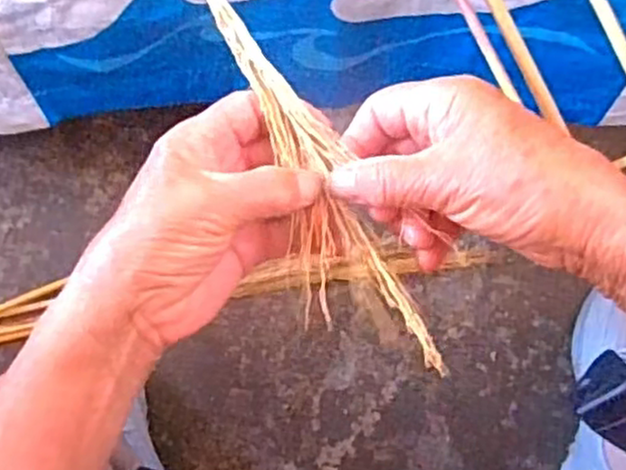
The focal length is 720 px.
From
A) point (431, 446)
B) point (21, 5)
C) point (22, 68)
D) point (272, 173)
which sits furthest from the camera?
point (431, 446)

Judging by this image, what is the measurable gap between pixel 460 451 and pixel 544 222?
18.34 inches

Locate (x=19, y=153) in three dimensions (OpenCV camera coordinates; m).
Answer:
(-0.296, -0.082, 0.737)

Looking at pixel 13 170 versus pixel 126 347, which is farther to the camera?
pixel 13 170

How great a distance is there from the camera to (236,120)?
321 millimetres

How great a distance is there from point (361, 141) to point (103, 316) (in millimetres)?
132

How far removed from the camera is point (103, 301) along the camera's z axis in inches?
10.85

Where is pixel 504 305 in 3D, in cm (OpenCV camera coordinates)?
(18.8, 7.0, 70.6)

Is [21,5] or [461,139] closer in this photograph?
[461,139]

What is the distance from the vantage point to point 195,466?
682mm

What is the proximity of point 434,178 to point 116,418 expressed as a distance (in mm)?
160

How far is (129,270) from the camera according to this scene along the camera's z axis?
0.275 meters

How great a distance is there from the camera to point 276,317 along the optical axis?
71.0cm

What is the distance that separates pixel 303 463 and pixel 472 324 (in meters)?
0.211

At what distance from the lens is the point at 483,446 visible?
0.676 meters

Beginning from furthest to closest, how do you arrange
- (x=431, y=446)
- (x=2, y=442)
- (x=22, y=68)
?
(x=431, y=446), (x=22, y=68), (x=2, y=442)

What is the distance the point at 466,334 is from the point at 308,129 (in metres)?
0.431

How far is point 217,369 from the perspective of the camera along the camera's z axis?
70.2cm

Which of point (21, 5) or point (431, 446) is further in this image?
point (431, 446)

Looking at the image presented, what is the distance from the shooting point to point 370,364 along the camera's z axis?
69.7 centimetres

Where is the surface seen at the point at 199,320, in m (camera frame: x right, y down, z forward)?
(-0.049, 0.037, 0.312)

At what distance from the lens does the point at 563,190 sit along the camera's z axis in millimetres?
259

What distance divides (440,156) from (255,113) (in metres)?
0.091
